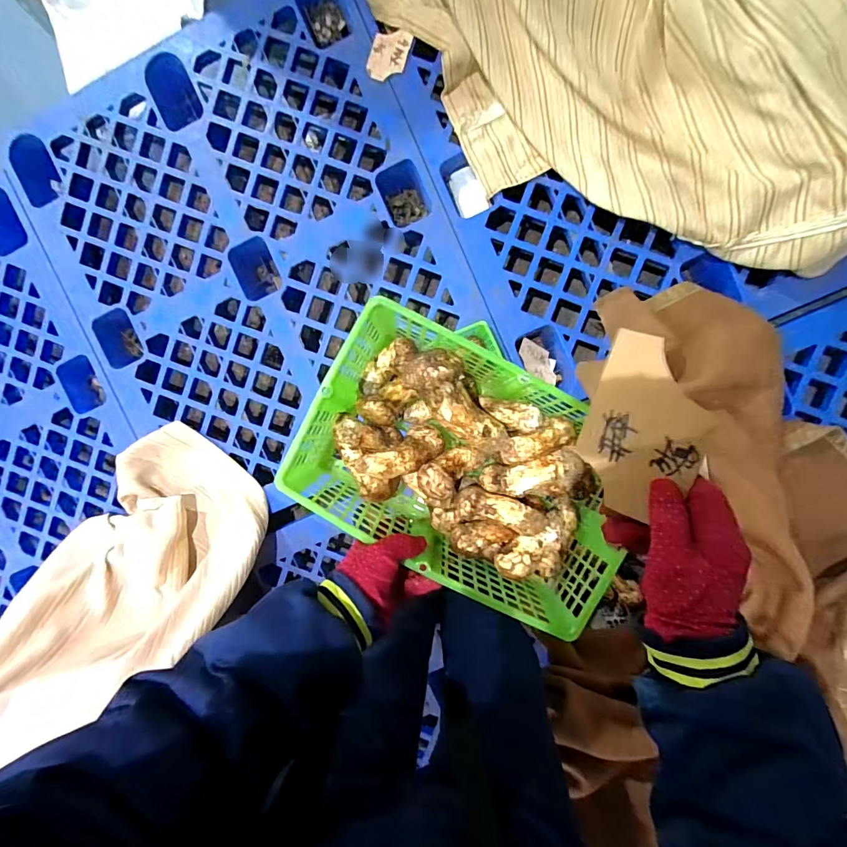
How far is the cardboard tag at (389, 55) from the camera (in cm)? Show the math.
Edges: (398, 29), (380, 82)
Physical size ≈ 12.5 cm
Size in pixels = sqrt((398 - 380)^2 + (82 - 29)^2) = 56 px
Focal length ≈ 420 px
Depth = focal length * physical size / size in pixels = 420 * 12.5 / 56 = 93.8 cm
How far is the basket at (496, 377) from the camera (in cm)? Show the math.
Edges: (316, 392), (624, 555)
Physical size ≈ 37.3 cm
Size in pixels = sqrt((624 - 316)^2 + (555 - 392)^2) = 348 px
Depth = focal length * physical size / size in pixels = 420 * 37.3 / 348 = 45.0 cm
